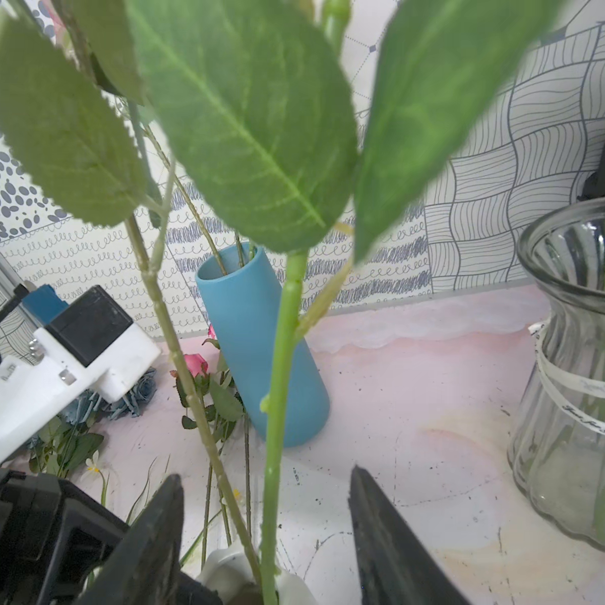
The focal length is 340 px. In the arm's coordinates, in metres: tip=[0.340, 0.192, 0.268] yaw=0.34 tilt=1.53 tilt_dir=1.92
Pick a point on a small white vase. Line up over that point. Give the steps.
Small white vase: at (225, 576)
Spot straight below the gripper: below the picture
Gap right in the picture ~ -0.048 m
Gap up in the picture ~ 0.019 m
Picture right, in the arm's axes = (cos(yaw), sin(yaw)) = (cos(0.34), sin(0.34)) = (0.943, 0.333)
Picture up, in the arm's axes = (-sin(yaw), cos(yaw)) = (-0.333, 0.943)
Move = gap right * picture right + gap up * picture up = -0.048 * (0.943, 0.333) + 0.019 * (-0.333, 0.943) = (-0.052, 0.002) m
Target = tip + move = (0.340, 0.192) + (-0.052, 0.002) = (0.288, 0.194) m
Distance to move = sqrt((-0.052)**2 + 0.002**2) = 0.052 m
Lined up before moving (within 0.02 m)? 0.052 >= 0.02, so no
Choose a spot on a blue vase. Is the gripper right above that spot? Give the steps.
Blue vase: at (242, 295)
Spot straight below the gripper: below the picture
Gap right in the picture ~ -0.038 m
Gap up in the picture ~ 0.208 m
Picture right, in the arm's axes = (cos(yaw), sin(yaw)) = (cos(0.34), sin(0.34)) = (0.943, 0.333)
Picture up, in the arm's axes = (-sin(yaw), cos(yaw)) = (-0.333, 0.943)
Move = gap right * picture right + gap up * picture up = -0.038 * (0.943, 0.333) + 0.208 * (-0.333, 0.943) = (-0.105, 0.183) m
Target = tip + move = (0.340, 0.192) + (-0.105, 0.183) = (0.235, 0.375) m
Distance to move = sqrt((-0.105)**2 + 0.183**2) = 0.211 m
Lined up (within 0.02 m)? 0.211 >= 0.02, so no
